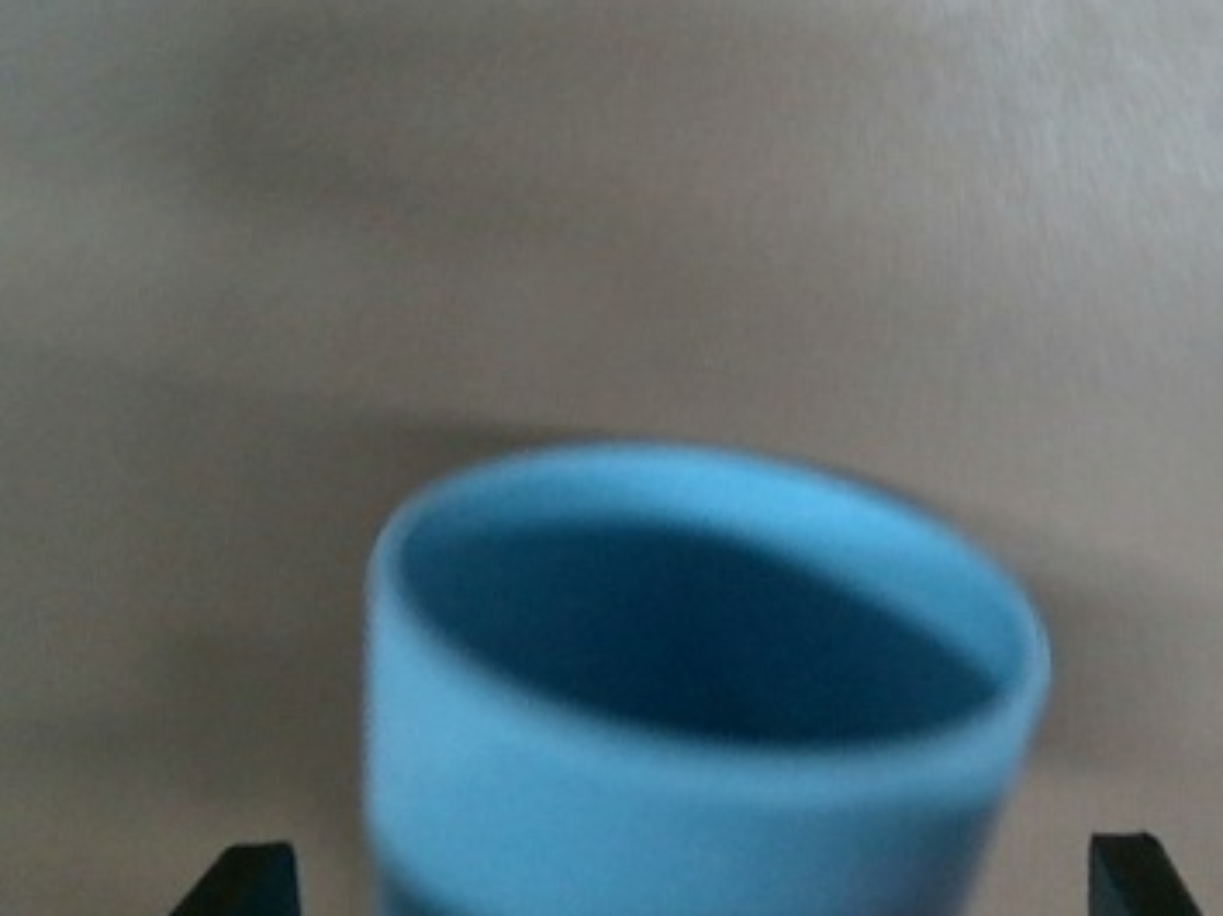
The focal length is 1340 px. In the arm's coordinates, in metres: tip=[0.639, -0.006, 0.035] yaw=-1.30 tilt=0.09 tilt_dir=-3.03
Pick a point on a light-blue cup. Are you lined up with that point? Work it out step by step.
Light-blue cup: at (703, 699)
Going straight down, the gripper lands at: (697, 862)
Error right in the image ≈ 0.000 m
Error up in the image ≈ 0.009 m
Image right, in the arm's axes = (cos(yaw), sin(yaw)) = (cos(-1.30), sin(-1.30)) = (0.267, -0.964)
Image up, in the arm's axes = (-sin(yaw), cos(yaw)) = (0.964, 0.267)
Move = error right × image right + error up × image up = 0.000 × (0.267, -0.964) + 0.009 × (0.964, 0.267) = (0.009, 0.002) m
New position = tip + move = (0.639, -0.006) + (0.009, 0.002) = (0.648, -0.004) m
Length of the move = √(0.009² + 0.002²) = 0.009 m
Lined up (within 0.02 m)? 0.009 < 0.02, so yes
